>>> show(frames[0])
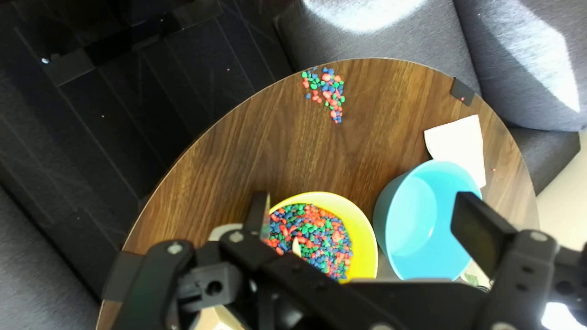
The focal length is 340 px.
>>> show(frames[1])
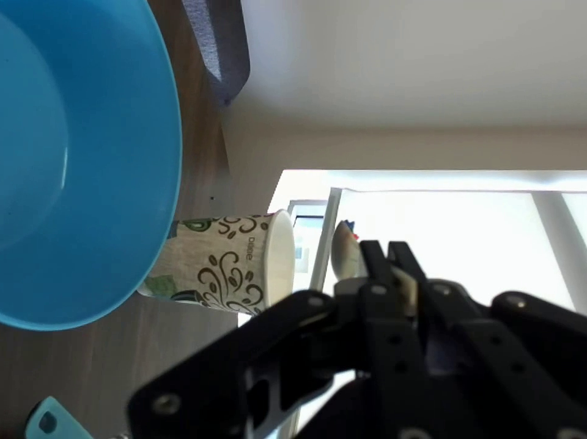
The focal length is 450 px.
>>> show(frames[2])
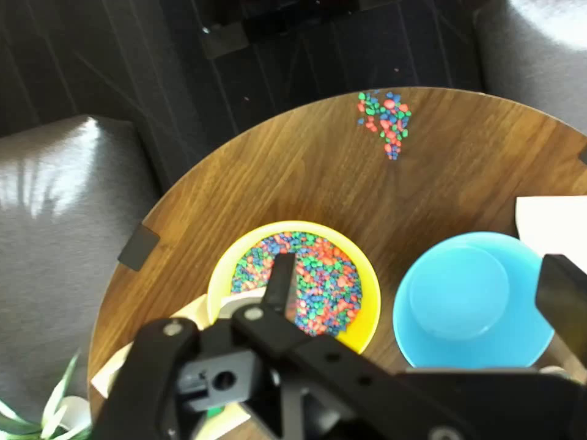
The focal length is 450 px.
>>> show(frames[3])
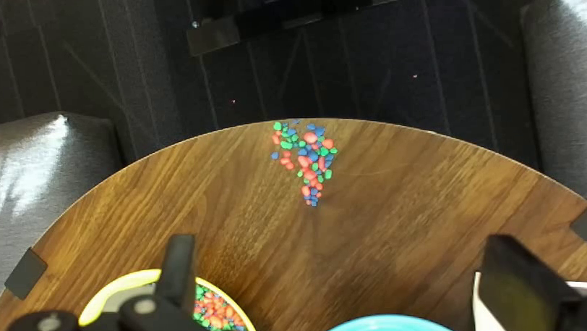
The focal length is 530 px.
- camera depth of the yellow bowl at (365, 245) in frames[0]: 40.8 centimetres
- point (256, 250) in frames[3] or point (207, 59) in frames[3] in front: Point (256, 250) in frames[3]
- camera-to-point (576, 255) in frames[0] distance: 11.3 centimetres
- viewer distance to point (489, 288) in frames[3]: 16.1 centimetres
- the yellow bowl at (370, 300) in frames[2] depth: 46.2 centimetres
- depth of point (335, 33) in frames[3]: 146.5 centimetres
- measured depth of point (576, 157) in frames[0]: 148.5 centimetres
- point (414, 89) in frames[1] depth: 154.0 centimetres
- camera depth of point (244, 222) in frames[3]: 48.2 centimetres
